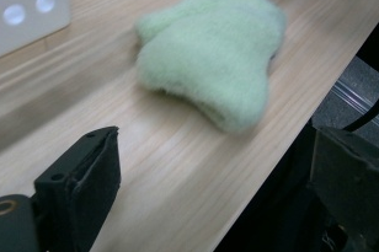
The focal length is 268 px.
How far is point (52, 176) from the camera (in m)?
0.063
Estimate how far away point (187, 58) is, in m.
0.124
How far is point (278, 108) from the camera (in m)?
0.159
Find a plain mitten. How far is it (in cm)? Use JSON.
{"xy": [212, 48], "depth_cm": 13.1}
